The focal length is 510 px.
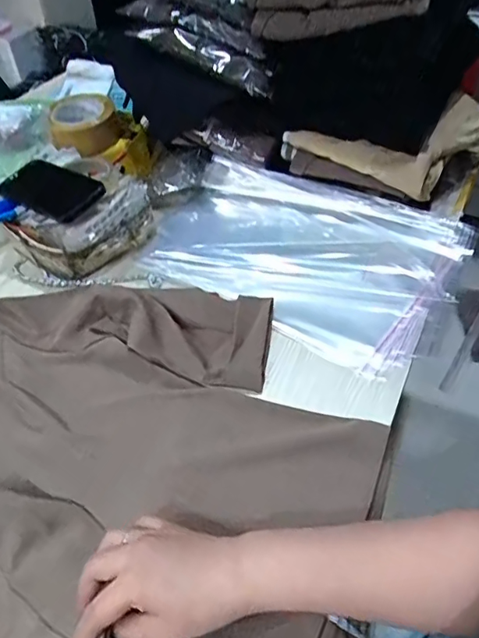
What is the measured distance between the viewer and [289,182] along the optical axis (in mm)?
826

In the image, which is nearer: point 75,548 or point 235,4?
point 75,548

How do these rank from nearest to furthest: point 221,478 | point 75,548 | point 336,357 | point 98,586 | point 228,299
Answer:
point 98,586 → point 75,548 → point 221,478 → point 336,357 → point 228,299

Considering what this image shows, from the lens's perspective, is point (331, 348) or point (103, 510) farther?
point (331, 348)

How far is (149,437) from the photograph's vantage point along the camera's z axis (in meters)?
0.529

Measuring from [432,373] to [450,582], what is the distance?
1182 mm

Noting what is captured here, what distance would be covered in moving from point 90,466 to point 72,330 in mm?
204

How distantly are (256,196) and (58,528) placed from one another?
23.17 inches

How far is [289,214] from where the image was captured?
0.837 m

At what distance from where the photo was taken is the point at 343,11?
0.678m

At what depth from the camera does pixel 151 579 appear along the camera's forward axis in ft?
1.183

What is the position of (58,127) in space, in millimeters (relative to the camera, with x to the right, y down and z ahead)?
(-292, -308, 822)

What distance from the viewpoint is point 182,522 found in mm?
485

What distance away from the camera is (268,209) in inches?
33.45

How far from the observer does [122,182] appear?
759mm

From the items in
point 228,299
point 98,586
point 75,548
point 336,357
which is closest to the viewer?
point 98,586

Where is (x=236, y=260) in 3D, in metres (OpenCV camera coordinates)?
(-0.004, -0.084, 0.739)

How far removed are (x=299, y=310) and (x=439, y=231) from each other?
0.856ft

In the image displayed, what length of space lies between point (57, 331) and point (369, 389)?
0.396 m

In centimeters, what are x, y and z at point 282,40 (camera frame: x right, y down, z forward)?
(6.8, -44.4, 81.4)

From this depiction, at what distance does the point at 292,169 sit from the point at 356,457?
48.6cm

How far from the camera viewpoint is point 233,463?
52.2 centimetres

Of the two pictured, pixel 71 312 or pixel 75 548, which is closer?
pixel 75 548
